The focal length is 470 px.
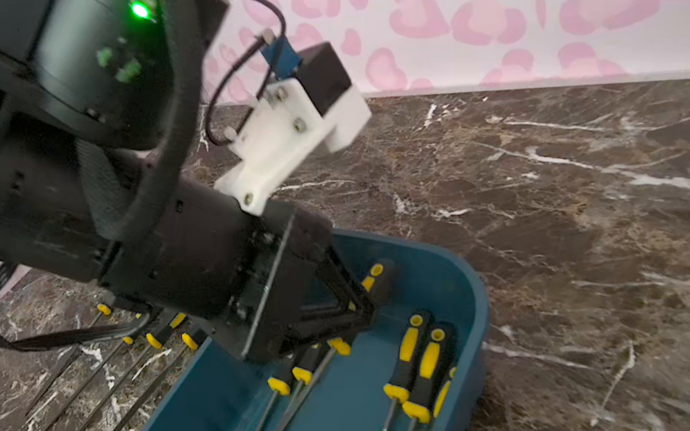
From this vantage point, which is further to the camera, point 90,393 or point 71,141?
point 90,393

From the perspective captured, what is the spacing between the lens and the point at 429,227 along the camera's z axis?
0.41m

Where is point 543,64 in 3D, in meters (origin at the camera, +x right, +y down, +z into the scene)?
(0.203, -0.149, 0.528)

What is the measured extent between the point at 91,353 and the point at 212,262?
350 mm

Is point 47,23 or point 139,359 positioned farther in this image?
point 139,359

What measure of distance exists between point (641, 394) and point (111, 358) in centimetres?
42.1

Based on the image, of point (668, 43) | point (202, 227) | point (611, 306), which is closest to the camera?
point (202, 227)

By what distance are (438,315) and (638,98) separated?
10.36 inches

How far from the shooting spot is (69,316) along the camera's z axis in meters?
0.51

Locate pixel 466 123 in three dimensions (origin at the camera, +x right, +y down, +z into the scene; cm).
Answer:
(11.9, -8.8, 50.2)

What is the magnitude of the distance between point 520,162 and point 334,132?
0.25 metres

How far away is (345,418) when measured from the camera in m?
0.32

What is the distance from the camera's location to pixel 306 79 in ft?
0.75

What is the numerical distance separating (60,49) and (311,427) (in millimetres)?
267

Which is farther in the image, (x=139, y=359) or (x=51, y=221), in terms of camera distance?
(x=139, y=359)

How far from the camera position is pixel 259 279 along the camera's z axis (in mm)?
198

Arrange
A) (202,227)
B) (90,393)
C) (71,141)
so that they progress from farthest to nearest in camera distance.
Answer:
(90,393), (202,227), (71,141)

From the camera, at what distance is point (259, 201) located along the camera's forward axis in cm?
21.9

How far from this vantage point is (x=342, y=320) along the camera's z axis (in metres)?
0.25

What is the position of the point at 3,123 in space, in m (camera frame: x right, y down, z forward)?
(-0.114, -0.029, 0.139)

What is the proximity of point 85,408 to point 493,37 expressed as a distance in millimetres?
542

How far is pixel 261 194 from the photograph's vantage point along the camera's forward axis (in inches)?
8.68

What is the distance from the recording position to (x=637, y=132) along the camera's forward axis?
41.4 centimetres
